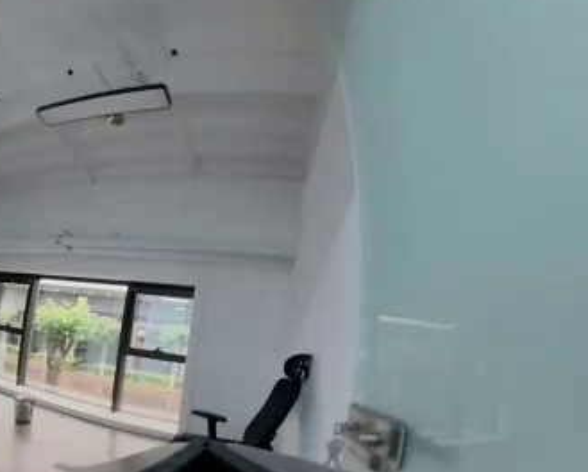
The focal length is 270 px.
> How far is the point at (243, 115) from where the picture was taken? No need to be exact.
roughly 2.8 metres
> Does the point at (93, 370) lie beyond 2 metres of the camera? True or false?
true
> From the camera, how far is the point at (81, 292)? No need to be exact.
roughly 3.0 metres
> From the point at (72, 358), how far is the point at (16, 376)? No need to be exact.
roughly 1.1 metres
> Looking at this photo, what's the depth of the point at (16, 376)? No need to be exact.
roughly 2.2 metres
